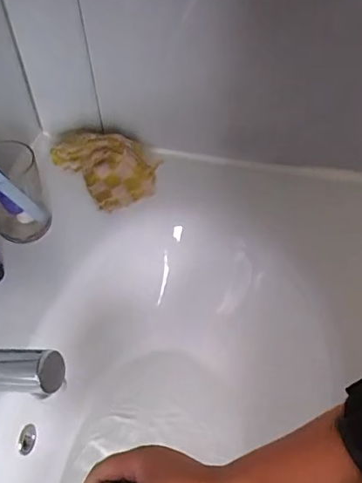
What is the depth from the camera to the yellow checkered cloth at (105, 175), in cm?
63.9
